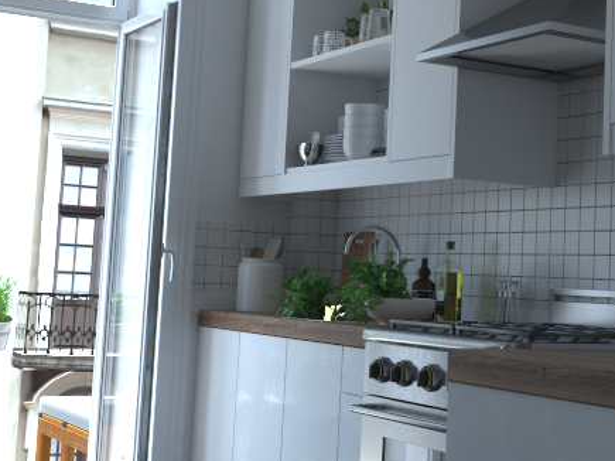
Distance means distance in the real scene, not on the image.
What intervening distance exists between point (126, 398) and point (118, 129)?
30.5ft

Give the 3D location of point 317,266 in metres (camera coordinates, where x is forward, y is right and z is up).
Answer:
(5.08, 0.04, -0.14)

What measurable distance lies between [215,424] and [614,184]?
1.93 metres

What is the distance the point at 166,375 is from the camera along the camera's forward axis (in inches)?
193

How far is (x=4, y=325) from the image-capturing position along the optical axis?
20.5 feet

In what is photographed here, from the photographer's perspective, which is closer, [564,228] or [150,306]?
[564,228]

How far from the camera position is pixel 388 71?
4.64 m

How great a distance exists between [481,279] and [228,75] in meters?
1.50

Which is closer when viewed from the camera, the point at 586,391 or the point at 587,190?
the point at 586,391

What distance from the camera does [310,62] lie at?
456cm

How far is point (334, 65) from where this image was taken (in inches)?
181

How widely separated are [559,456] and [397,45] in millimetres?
1888

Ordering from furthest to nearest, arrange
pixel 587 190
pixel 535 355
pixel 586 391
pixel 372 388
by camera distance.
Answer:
pixel 587 190 > pixel 372 388 > pixel 535 355 > pixel 586 391

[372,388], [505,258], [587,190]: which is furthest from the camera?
[505,258]

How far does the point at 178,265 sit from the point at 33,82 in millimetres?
8586

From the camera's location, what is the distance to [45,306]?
498 inches

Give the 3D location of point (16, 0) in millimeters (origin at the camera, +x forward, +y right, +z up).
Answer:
(5167, -1182, 941)

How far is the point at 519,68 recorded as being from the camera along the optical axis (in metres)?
3.74

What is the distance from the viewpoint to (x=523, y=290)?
3940mm

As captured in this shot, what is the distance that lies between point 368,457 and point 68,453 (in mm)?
2933

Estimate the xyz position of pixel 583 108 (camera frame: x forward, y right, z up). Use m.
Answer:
(3.72, 0.84, 0.37)

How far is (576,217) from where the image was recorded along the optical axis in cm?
372

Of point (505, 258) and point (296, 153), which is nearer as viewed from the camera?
point (505, 258)
